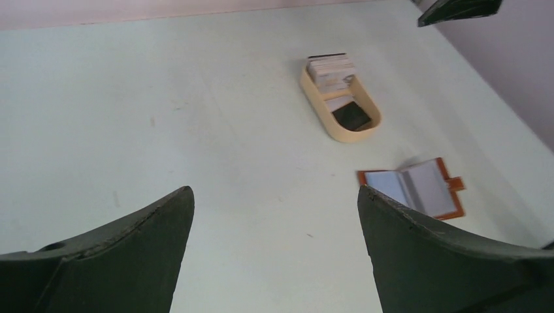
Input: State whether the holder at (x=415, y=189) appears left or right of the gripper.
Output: right
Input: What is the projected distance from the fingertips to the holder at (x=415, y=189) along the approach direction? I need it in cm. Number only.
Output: 17.9
